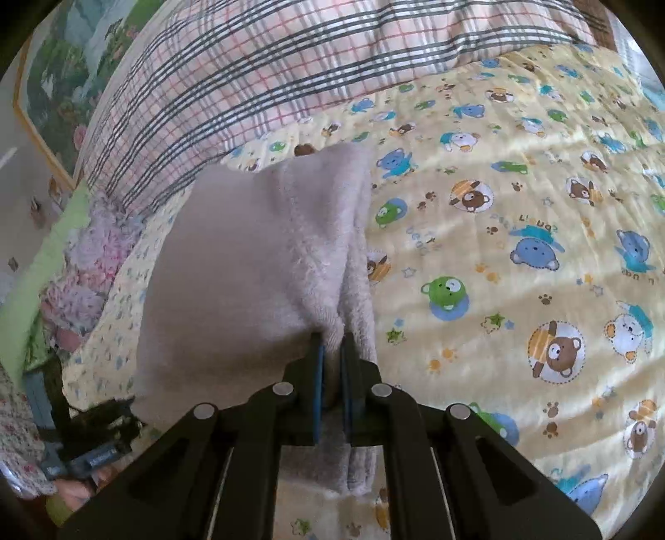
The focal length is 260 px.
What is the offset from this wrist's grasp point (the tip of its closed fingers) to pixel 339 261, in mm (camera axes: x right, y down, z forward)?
(4, -44, 7)

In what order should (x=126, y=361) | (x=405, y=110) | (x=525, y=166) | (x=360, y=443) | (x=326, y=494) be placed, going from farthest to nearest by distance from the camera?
1. (x=126, y=361)
2. (x=405, y=110)
3. (x=525, y=166)
4. (x=326, y=494)
5. (x=360, y=443)

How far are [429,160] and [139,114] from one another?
53.1 centimetres

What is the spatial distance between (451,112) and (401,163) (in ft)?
0.290

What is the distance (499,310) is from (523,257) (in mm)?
35

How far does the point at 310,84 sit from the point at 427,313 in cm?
36.3

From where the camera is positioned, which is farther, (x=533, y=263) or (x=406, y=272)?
(x=406, y=272)

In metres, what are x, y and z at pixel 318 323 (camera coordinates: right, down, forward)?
(-0.006, 0.022, 0.119)

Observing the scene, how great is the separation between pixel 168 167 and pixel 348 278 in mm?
538

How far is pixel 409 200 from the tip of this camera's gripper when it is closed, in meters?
0.119

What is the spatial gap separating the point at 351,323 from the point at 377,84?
13.30 inches

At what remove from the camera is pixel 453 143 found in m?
0.175

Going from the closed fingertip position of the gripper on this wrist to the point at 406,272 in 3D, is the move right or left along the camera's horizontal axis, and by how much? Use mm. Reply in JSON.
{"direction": "right", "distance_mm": 45}

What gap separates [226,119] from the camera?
0.364 meters

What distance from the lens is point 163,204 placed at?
1.772ft

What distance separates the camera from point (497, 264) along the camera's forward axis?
0.382 ft

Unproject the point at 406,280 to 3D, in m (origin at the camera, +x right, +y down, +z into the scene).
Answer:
(0.045, 0.002, 0.146)

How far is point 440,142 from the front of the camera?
18.4 cm

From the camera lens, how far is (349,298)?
0.433 feet

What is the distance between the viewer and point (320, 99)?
32.3 centimetres

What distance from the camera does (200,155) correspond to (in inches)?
16.74

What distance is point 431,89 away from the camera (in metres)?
0.232

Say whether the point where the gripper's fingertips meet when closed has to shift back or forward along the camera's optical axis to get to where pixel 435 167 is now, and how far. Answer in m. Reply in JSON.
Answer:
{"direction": "forward", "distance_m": 0.046}

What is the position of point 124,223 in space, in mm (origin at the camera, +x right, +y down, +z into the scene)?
(-625, -161, 578)

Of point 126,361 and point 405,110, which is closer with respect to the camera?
point 405,110

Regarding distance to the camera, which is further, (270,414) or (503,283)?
(503,283)

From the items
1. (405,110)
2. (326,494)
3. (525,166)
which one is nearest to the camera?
(326,494)
